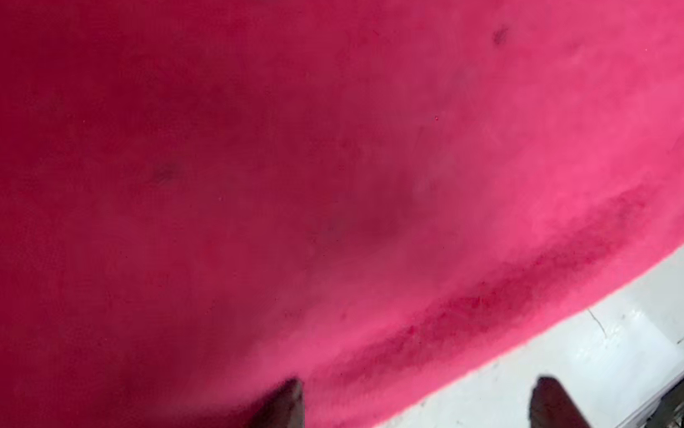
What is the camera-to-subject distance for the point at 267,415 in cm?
9.2

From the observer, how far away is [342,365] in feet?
0.385

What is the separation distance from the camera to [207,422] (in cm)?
10.4

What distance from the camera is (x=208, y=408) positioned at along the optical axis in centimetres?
10.1

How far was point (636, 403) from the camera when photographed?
332 mm

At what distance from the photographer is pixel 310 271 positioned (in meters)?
0.093
